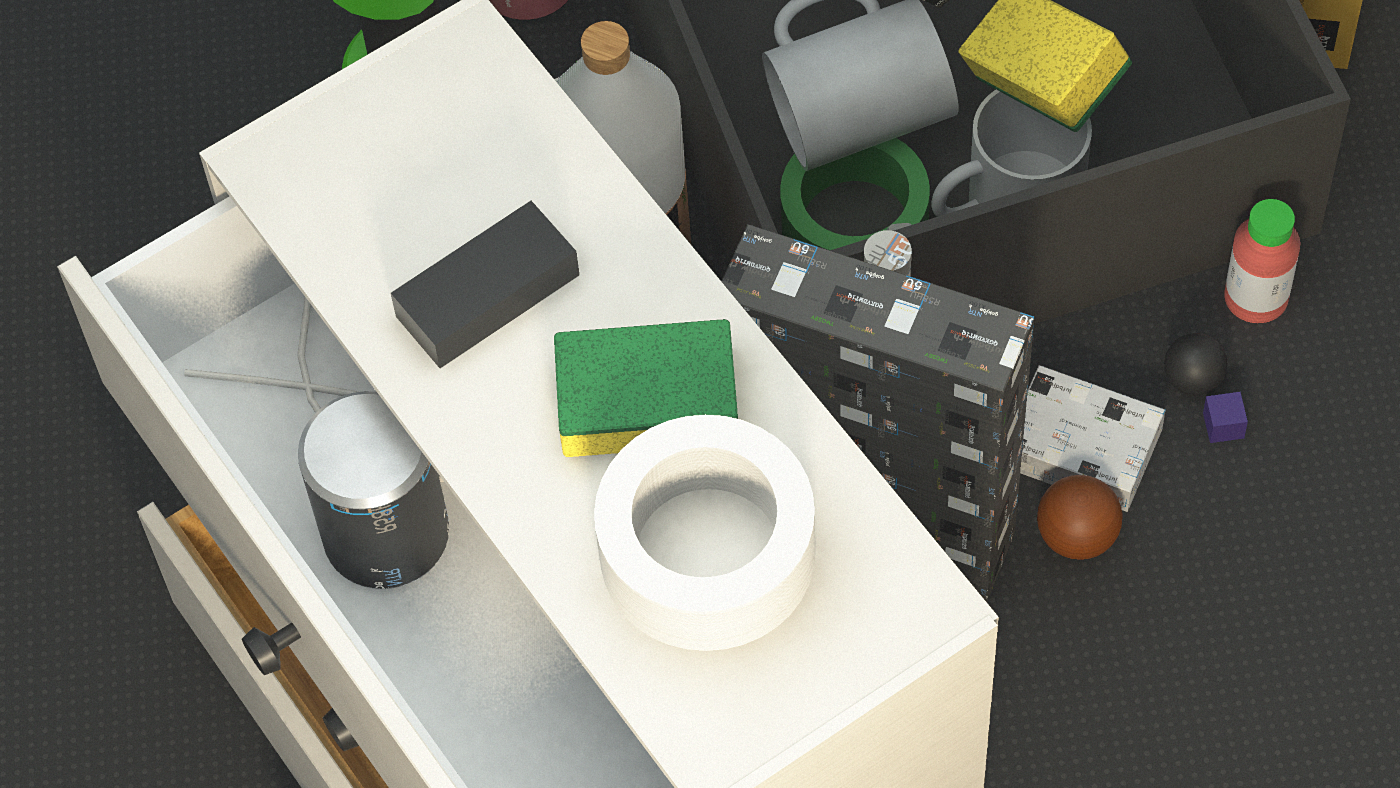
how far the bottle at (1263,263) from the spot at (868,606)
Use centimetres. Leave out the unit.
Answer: 63
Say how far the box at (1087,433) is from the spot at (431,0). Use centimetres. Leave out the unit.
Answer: 54
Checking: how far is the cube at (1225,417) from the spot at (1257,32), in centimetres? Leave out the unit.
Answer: 28
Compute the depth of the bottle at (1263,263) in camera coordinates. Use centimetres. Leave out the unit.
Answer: 234
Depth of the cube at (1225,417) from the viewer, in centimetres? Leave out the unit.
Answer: 234
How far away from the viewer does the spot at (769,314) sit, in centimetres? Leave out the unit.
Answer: 208
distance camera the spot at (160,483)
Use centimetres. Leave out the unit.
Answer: 237
